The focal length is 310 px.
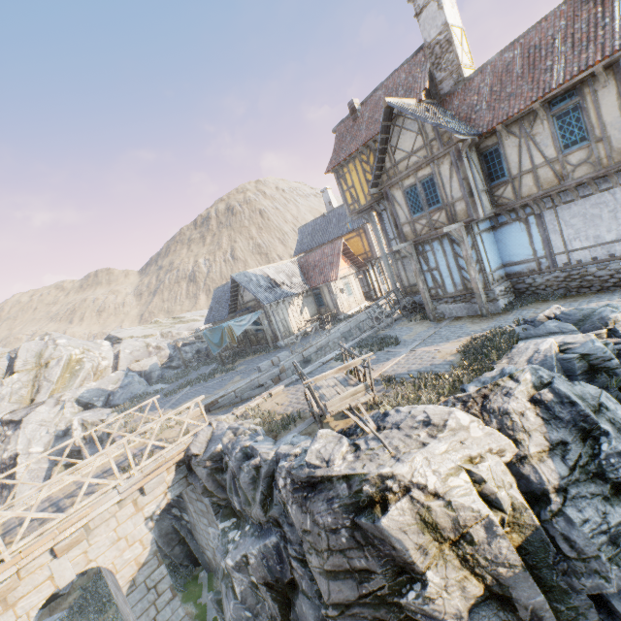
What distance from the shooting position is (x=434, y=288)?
15.2 m

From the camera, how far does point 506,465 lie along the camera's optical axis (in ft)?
19.2

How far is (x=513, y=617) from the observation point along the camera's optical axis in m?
5.24

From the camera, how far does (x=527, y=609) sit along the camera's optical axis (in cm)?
518

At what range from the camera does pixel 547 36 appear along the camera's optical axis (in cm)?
1091

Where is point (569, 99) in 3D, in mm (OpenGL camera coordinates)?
(8380, 6839, -10062)

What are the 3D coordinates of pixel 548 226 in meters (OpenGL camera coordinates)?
(9.27, 3.27, -12.09)

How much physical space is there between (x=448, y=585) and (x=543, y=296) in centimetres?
1163

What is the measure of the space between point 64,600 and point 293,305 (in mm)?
21038

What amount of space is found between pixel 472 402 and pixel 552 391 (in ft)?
4.91

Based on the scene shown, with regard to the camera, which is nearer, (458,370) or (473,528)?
(473,528)

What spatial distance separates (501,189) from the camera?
12422mm

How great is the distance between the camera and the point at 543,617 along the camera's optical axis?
5.12m

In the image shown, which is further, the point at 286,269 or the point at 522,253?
the point at 286,269

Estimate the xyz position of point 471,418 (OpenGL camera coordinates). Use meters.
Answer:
(3.11, -2.09, -6.01)

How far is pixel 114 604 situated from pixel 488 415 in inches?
689

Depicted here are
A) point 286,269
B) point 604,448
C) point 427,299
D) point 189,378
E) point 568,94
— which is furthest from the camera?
point 286,269

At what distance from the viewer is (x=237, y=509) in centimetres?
997

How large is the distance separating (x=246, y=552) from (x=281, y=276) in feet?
68.2

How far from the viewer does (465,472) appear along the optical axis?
557 centimetres

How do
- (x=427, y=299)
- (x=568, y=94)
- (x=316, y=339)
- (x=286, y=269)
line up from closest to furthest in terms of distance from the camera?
(x=568, y=94), (x=427, y=299), (x=316, y=339), (x=286, y=269)

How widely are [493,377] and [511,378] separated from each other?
814 millimetres

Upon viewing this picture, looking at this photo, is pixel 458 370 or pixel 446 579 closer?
pixel 446 579
